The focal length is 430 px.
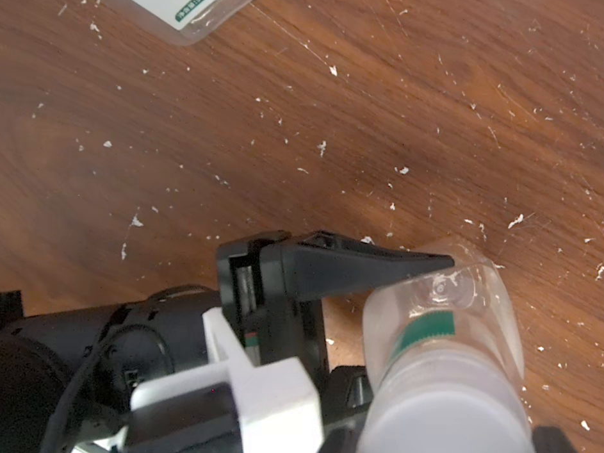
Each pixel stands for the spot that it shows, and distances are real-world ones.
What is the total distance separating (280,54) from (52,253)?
20.3 cm

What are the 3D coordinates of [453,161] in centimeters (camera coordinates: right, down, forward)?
(10.3, -4.1, 27.5)

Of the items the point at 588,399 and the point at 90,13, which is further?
the point at 90,13

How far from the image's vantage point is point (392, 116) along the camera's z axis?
11.21 inches

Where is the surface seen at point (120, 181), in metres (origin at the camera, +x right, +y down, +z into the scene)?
(-0.116, -0.030, 0.342)

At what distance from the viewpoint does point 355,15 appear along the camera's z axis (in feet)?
0.95

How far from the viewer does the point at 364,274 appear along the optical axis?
187 millimetres

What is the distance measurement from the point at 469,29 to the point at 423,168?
0.09 meters

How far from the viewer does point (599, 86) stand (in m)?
0.24

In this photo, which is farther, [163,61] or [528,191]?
[163,61]

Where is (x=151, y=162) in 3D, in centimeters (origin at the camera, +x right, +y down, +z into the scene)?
(-9.6, -4.2, 33.4)

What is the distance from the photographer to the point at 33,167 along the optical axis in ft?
1.18

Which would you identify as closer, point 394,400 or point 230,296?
point 394,400

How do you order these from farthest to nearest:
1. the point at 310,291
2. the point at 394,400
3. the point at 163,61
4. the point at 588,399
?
the point at 163,61 → the point at 588,399 → the point at 310,291 → the point at 394,400

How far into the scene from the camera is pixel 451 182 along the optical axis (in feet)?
0.91

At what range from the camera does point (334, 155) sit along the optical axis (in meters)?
0.30

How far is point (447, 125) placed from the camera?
10.81 inches

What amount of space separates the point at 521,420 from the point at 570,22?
10.74 inches

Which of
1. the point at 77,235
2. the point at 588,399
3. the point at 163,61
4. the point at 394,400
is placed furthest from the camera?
the point at 77,235

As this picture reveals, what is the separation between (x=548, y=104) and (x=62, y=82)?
332mm

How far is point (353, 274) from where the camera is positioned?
0.19 m

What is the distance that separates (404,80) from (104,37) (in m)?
0.21

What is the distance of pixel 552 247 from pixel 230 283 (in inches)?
8.06
